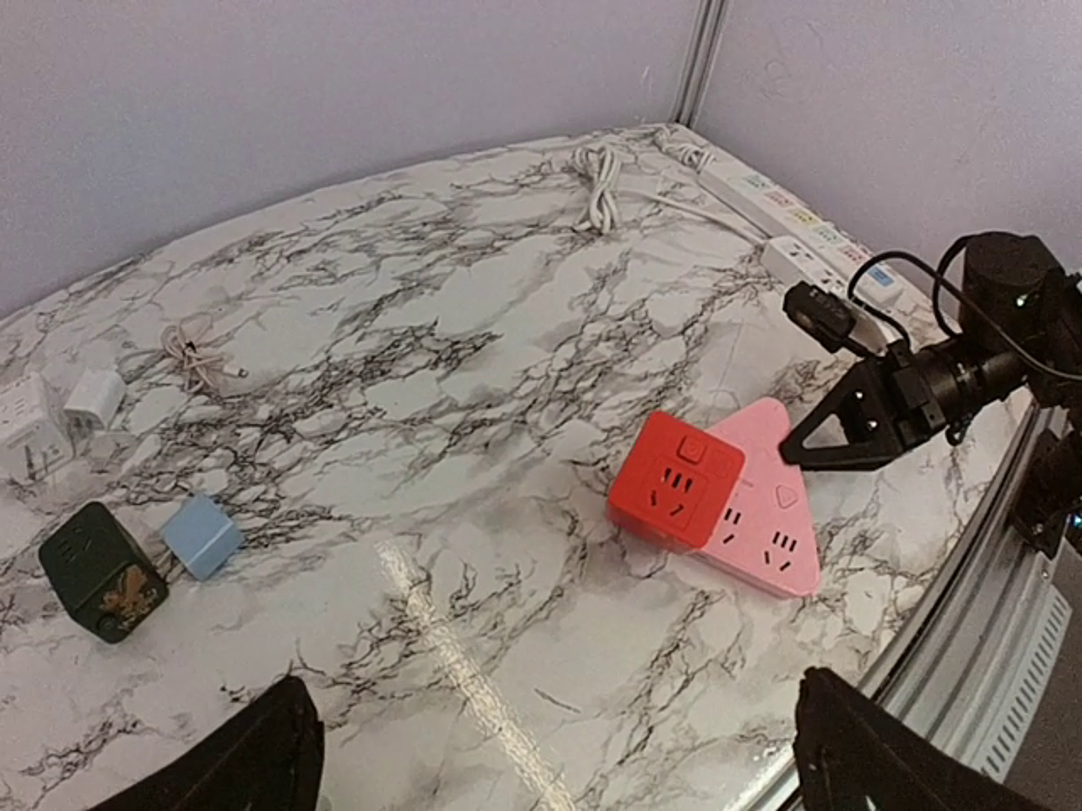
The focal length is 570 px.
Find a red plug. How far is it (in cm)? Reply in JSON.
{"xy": [678, 477], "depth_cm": 29.5}
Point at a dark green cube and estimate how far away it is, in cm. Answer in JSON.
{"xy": [107, 583], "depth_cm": 24.0}
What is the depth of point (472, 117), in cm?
66.7
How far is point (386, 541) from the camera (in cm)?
34.5
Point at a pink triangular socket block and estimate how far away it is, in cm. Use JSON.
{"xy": [761, 541], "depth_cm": 33.8}
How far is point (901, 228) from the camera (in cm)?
67.8
